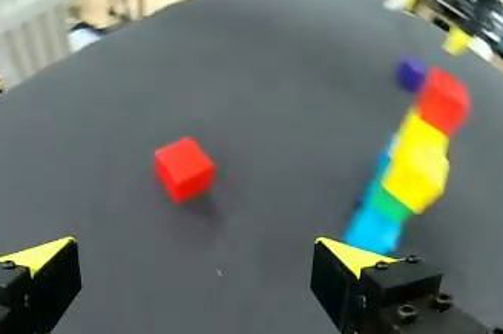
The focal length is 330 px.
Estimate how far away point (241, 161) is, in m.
0.266
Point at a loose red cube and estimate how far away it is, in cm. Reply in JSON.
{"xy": [186, 167], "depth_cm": 22.2}
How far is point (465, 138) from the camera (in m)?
0.319
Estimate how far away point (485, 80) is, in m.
0.434
